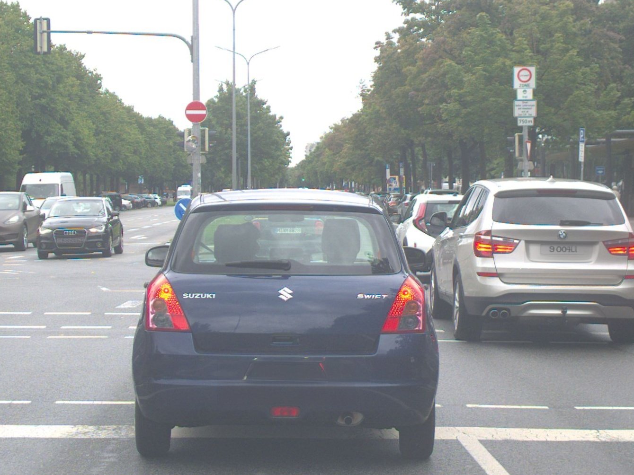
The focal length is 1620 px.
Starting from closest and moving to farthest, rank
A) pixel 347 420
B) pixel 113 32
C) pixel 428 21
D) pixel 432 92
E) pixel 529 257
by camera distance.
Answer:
pixel 347 420
pixel 529 257
pixel 113 32
pixel 432 92
pixel 428 21

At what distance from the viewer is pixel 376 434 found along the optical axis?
8414 mm

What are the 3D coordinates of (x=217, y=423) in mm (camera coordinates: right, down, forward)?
(-507, 938, 8225)

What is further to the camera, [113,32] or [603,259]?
[113,32]

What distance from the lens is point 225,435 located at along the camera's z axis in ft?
27.0

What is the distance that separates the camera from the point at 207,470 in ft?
27.7

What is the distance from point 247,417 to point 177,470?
0.65 meters

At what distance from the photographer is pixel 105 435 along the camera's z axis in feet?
32.6

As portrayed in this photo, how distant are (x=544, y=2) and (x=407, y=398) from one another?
49.4 metres

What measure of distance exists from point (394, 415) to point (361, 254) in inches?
35.9

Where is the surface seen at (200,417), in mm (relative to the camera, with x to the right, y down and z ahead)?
(-589, 909, 8247)

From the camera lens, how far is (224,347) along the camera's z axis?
823cm

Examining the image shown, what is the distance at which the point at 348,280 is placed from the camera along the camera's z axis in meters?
8.25

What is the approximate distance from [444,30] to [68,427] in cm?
6895

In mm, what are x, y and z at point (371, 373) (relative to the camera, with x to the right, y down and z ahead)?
(278, 688, 8242)

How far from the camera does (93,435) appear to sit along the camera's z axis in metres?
9.95

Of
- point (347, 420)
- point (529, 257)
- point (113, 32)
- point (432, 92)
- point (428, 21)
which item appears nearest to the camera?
point (347, 420)

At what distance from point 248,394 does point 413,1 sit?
71946mm

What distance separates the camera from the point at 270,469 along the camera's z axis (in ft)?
28.4

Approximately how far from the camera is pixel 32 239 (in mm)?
43243

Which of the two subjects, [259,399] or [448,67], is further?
[448,67]

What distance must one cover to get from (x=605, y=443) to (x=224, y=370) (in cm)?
287

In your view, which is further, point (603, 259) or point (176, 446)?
point (603, 259)
